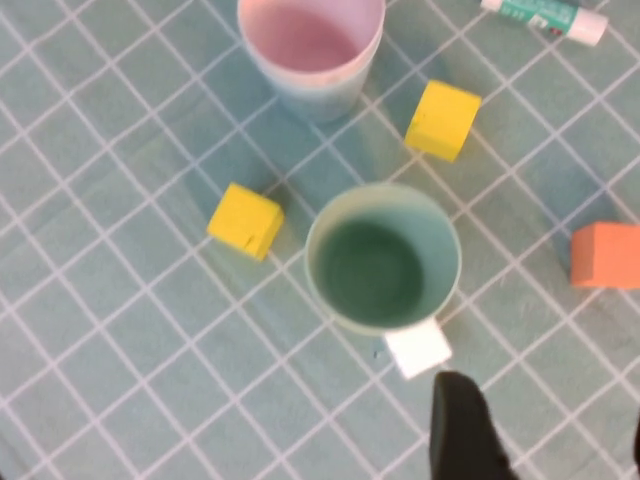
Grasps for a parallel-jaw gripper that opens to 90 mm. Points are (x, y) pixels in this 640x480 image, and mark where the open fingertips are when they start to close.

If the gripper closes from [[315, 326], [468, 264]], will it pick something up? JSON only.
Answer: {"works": true}

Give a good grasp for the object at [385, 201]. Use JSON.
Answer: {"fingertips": [[294, 247], [456, 228]]}

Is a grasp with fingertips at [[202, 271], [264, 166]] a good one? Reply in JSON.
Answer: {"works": true}

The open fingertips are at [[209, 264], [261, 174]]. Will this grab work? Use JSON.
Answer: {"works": true}

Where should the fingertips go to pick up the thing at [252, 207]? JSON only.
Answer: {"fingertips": [[234, 269], [262, 183]]}

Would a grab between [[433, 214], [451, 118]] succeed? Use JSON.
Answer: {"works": false, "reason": "finger_hits_object"}

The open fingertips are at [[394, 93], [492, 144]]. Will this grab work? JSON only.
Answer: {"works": false, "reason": "blocked"}

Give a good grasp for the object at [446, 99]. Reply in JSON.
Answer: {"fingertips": [[416, 171], [458, 86]]}

